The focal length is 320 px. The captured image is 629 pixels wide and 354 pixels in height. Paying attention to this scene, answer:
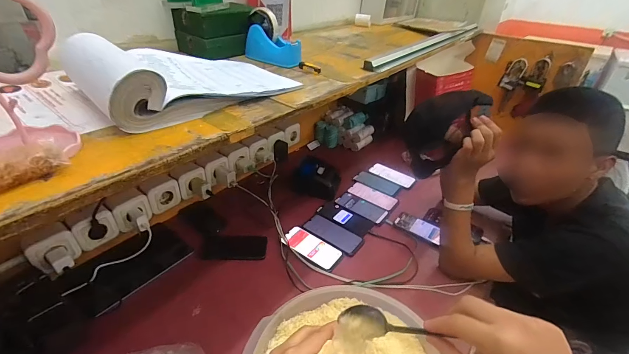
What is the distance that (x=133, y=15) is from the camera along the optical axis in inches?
27.01

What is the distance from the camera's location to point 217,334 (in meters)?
0.710

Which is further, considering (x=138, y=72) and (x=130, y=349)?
(x=130, y=349)

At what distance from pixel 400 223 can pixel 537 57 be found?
1042 millimetres

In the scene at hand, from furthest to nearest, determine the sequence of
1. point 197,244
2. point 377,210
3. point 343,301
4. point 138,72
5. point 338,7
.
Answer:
1. point 338,7
2. point 377,210
3. point 197,244
4. point 343,301
5. point 138,72

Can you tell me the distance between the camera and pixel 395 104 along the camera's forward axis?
1380 millimetres

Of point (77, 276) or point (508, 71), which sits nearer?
point (77, 276)

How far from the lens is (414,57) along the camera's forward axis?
2.954 ft

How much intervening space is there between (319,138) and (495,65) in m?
0.852

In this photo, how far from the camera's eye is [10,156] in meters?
0.336

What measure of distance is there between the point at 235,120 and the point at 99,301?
54.5cm

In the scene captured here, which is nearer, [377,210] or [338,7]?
[377,210]

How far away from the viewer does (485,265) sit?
2.333 feet

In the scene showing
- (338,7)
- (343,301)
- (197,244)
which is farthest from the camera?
(338,7)

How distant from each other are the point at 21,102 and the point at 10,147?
18.0cm

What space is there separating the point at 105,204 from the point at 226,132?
44.9cm

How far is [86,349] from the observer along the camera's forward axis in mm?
621

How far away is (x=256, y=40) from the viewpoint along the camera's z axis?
2.454ft

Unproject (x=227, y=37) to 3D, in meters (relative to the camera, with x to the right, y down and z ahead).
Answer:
(-0.202, -0.325, 0.735)

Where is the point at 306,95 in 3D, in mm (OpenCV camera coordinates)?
(-15, -157, 605)

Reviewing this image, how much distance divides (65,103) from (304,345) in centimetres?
50.5

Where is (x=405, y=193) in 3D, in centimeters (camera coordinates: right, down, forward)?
(31.4, 5.6, 108.2)

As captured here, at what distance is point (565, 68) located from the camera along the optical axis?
1.270 m
